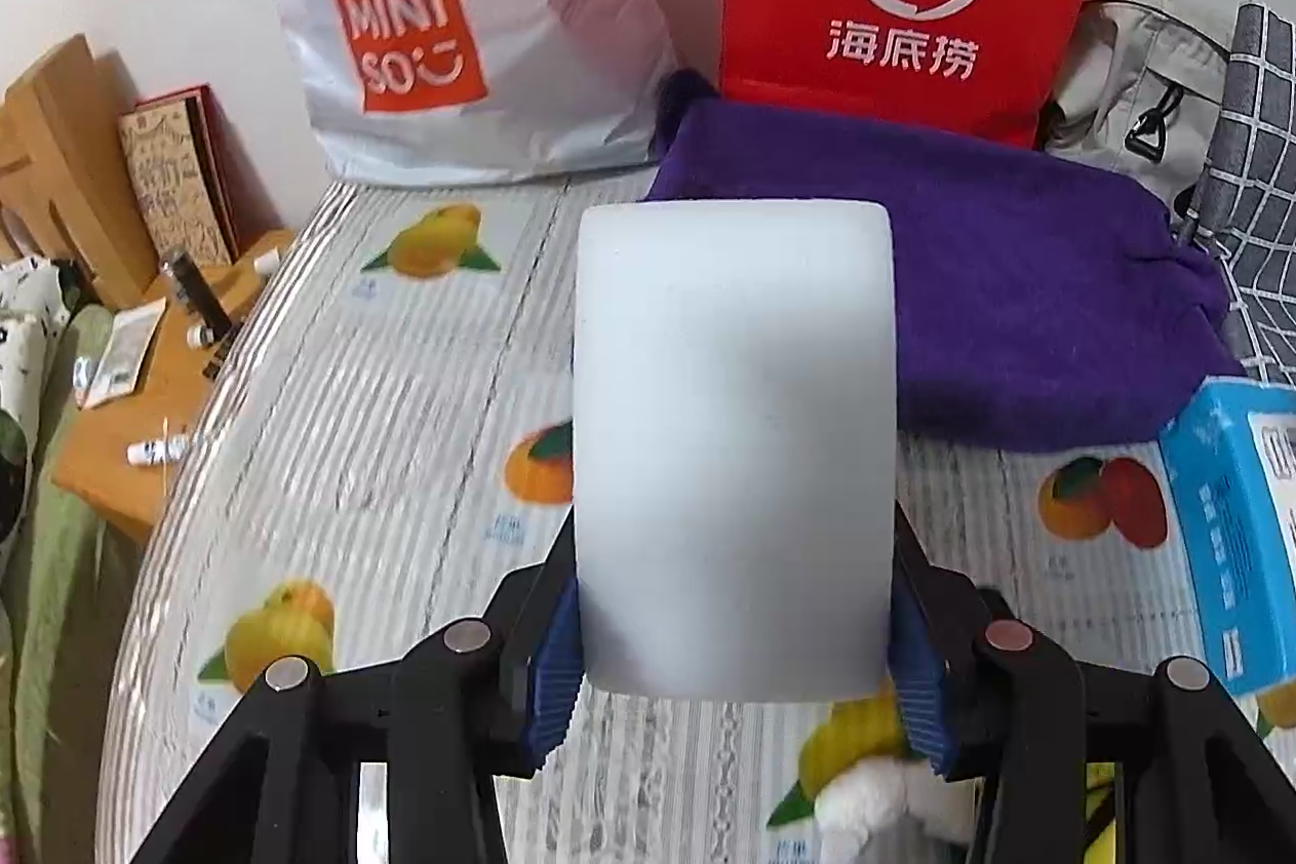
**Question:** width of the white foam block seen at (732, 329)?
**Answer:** 0.049 m.

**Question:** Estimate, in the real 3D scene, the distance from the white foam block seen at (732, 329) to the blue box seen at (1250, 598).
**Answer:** 0.275 m.

